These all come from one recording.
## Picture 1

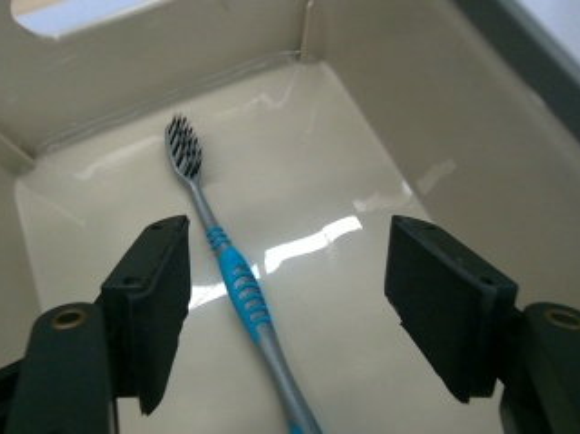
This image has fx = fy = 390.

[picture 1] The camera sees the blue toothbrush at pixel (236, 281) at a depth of 6.2 inches.
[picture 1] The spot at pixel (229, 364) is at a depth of 6.2 inches.
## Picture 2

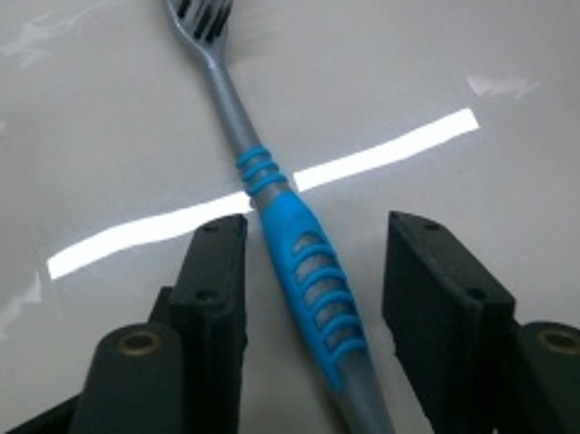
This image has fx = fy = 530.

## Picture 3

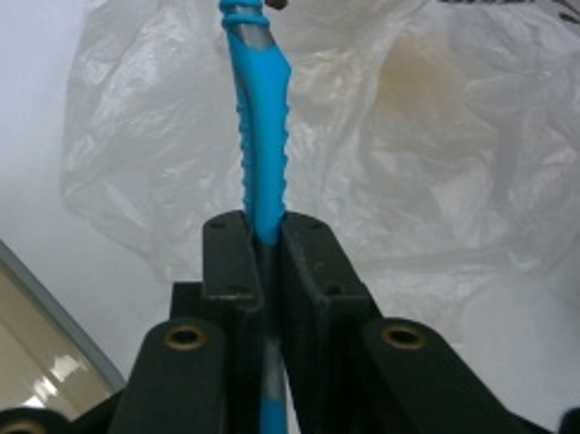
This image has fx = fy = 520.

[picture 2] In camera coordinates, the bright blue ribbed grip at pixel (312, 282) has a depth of 3.7 inches.
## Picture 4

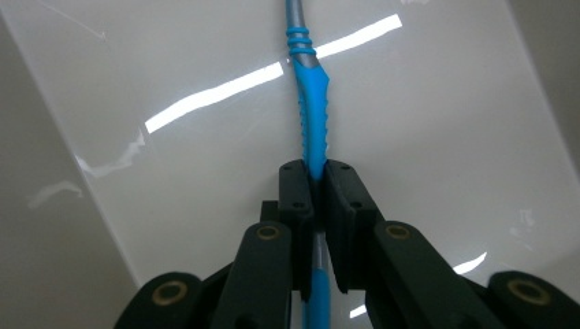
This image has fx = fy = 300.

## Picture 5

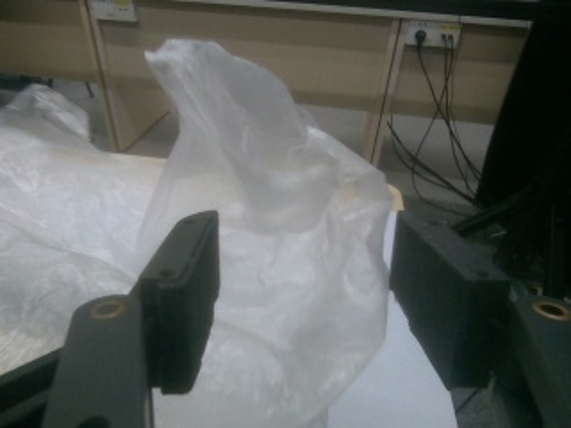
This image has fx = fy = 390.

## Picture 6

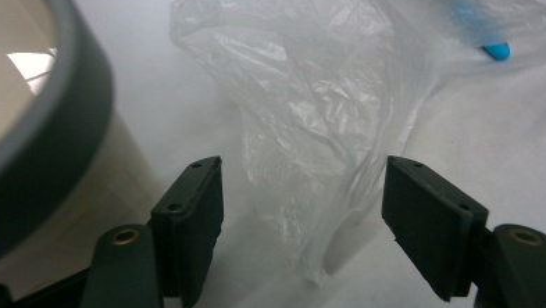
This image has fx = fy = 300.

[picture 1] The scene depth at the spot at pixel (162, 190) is 7.2 inches.
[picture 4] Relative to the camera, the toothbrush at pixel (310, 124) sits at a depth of 3.4 inches.
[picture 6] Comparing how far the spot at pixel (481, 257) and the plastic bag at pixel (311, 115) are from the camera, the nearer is the spot at pixel (481, 257).
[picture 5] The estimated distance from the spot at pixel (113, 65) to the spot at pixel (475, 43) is 56.2 inches.
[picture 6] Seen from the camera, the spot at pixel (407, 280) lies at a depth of 4.8 inches.
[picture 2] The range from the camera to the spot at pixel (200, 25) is 4.7 inches.
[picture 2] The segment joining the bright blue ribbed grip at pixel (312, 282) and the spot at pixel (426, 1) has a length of 3.1 inches.
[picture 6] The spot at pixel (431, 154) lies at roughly 5.8 inches from the camera.
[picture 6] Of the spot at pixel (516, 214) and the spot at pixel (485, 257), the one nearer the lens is the spot at pixel (485, 257).
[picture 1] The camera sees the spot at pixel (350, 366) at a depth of 6.3 inches.
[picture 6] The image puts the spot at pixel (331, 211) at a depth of 5.3 inches.
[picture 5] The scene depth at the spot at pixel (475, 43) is 54.3 inches.
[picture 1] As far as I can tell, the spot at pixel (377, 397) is 6.2 inches from the camera.
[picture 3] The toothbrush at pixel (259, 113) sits 3.3 inches from the camera.
